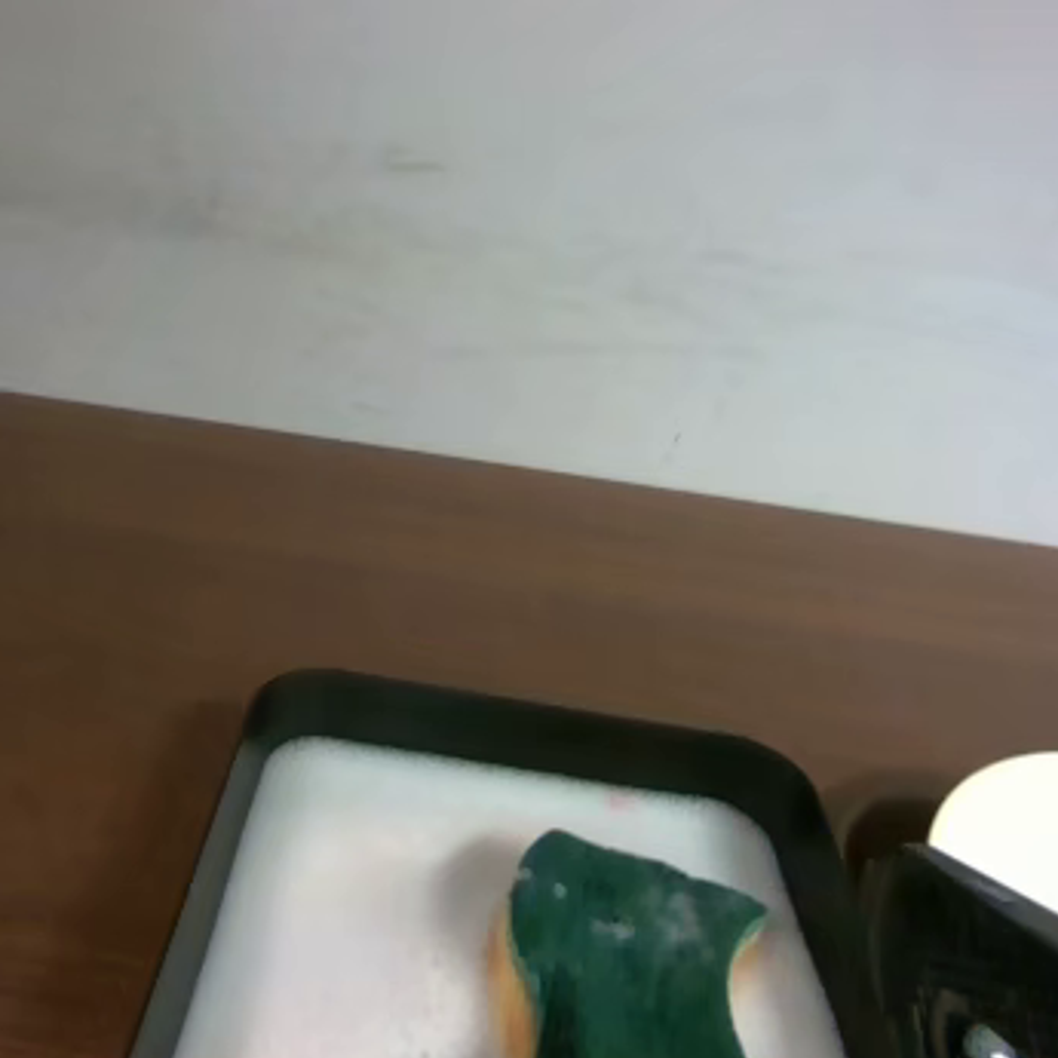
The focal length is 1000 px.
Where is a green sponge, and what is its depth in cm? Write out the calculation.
Location: (617, 936)
Opposite edges: (492, 967), (731, 967)
Apparent size = 731 − 492 = 239 px
Real size ≈ 6.3 cm
Depth = focal length × real size / apparent size = 1000 × 6.3 / 239 = 26.4 cm
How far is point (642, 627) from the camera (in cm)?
45.3
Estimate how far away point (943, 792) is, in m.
0.375
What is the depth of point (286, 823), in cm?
31.9
